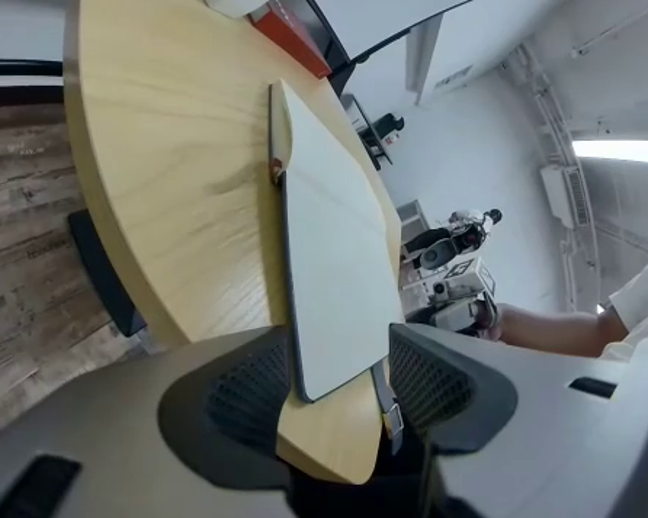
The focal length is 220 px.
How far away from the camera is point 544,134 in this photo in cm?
219.5

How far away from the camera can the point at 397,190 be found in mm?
3426

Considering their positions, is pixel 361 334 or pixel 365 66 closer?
pixel 361 334

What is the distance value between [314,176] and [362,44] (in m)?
0.927

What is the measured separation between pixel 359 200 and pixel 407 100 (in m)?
3.290

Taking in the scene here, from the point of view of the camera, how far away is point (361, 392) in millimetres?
156

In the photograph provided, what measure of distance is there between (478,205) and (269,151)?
4.000m

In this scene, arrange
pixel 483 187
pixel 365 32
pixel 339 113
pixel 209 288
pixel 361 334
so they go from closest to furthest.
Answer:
pixel 209 288, pixel 361 334, pixel 339 113, pixel 365 32, pixel 483 187

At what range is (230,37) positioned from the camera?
0.489 ft

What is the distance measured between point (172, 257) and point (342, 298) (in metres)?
0.115

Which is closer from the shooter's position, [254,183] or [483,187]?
[254,183]

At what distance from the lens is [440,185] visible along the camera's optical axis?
3149 mm

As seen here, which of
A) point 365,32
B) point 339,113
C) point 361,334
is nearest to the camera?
point 361,334

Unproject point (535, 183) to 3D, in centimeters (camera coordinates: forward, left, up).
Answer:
(258.6, -356.8, 113.6)

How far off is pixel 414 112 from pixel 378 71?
1.834 m

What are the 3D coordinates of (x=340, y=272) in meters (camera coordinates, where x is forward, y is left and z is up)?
(0.174, -0.013, -0.010)

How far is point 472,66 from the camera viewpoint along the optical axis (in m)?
1.665

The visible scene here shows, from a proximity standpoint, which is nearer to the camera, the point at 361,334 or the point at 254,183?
the point at 254,183

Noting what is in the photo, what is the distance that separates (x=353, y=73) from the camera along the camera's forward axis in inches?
52.07

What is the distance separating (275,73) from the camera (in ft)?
0.707

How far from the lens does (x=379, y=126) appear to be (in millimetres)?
2858

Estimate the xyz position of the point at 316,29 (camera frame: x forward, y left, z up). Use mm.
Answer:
(720, 73, 1100)

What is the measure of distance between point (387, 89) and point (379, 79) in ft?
1.212
